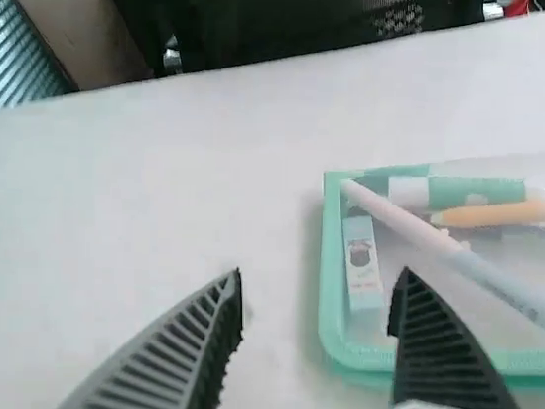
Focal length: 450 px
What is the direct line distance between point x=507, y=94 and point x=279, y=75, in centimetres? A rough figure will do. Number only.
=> 18
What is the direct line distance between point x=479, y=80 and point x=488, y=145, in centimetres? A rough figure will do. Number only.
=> 7
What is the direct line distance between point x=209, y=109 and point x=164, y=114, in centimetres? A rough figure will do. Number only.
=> 4
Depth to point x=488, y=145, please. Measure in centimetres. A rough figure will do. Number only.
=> 28
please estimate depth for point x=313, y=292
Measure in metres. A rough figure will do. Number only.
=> 0.23
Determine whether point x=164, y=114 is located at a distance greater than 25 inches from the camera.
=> no
